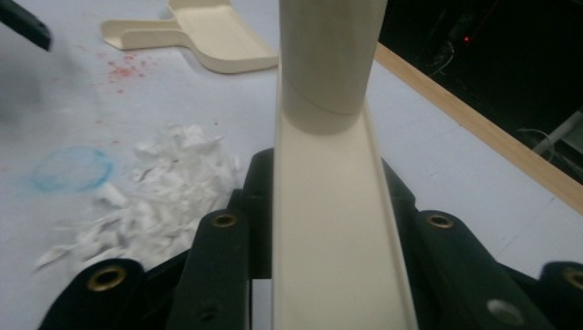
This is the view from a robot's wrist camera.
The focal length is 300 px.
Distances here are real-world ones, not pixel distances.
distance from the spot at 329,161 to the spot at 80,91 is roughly 0.283 metres
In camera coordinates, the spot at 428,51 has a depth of 1.656 metres.
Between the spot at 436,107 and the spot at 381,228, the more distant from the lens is the spot at 436,107.
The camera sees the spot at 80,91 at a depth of 0.272 metres.
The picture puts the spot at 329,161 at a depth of 0.087 metres.
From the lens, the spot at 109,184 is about 0.214 metres away.
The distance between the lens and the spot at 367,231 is 0.074 metres.
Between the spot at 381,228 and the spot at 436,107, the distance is 0.364 metres.
